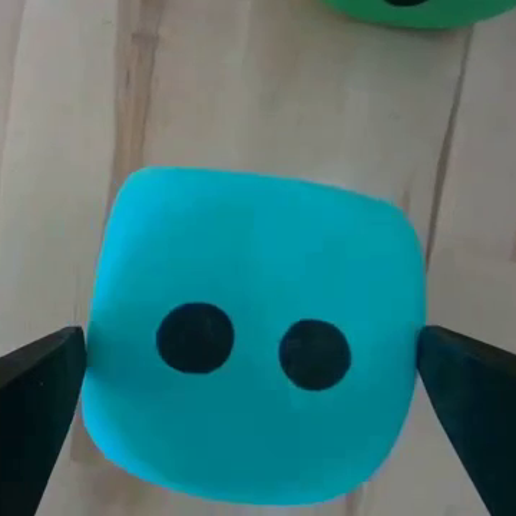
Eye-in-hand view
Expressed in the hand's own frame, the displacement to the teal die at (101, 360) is 3.7 centimetres left, 0.5 centimetres down and 0.0 centimetres forward.
